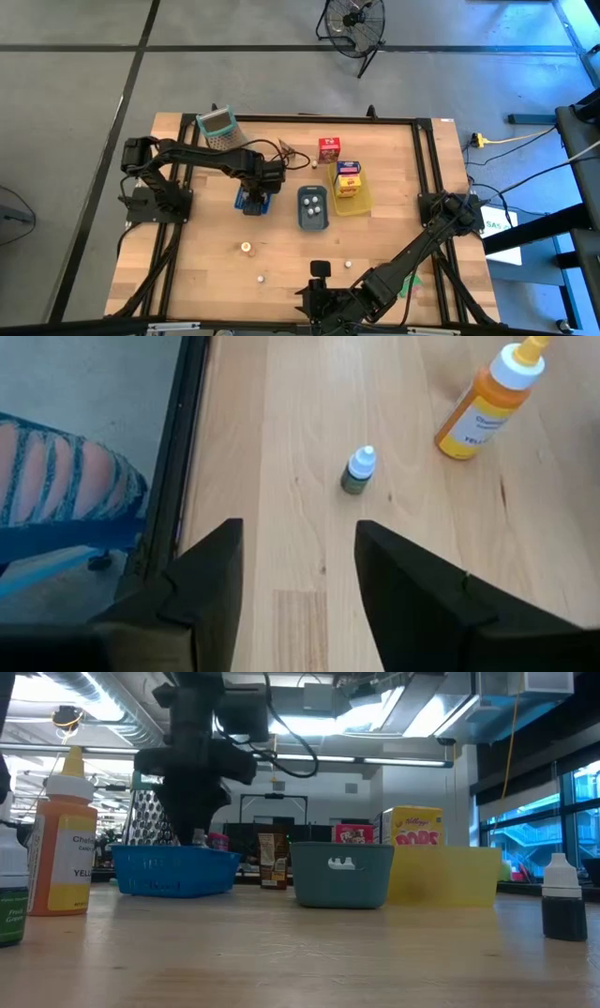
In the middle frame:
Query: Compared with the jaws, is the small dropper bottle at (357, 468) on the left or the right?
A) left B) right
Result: B)
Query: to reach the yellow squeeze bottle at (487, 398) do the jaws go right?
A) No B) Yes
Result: B)
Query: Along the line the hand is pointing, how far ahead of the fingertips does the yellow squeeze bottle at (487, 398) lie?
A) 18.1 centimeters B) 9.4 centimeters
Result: A)
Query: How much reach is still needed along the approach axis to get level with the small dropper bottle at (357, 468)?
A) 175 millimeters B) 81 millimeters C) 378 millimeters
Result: A)
